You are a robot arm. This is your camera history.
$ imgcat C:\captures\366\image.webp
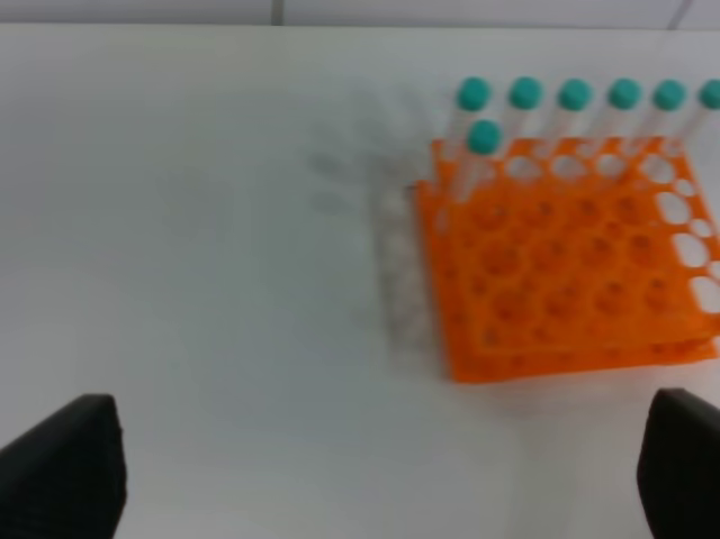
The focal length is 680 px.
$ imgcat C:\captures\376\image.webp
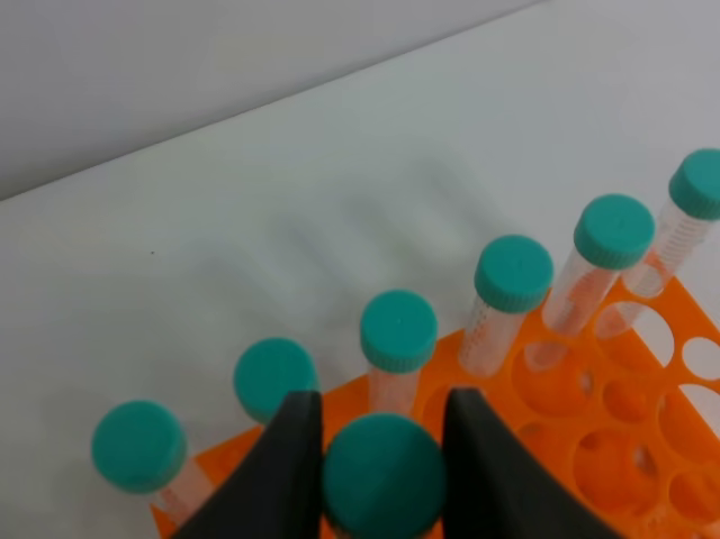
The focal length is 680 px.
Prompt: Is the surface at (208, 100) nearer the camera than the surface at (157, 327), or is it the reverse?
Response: Going with the surface at (157, 327).

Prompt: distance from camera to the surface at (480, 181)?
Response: I'd say 354 mm.

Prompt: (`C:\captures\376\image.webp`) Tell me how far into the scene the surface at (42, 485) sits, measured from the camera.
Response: The surface at (42, 485) sits about 262 mm away.

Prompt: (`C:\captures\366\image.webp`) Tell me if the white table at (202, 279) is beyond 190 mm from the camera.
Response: Yep

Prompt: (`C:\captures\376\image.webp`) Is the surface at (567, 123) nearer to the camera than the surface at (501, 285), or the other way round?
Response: The surface at (501, 285) sits closer.

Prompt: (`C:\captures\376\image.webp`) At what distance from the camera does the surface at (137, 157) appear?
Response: I'd estimate 355 mm.

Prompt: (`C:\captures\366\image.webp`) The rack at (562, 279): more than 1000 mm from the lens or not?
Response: Nope

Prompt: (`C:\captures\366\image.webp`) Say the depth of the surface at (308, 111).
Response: I'd estimate 565 mm.

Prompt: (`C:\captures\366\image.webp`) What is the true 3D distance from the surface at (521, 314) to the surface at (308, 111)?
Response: Roughly 248 mm.

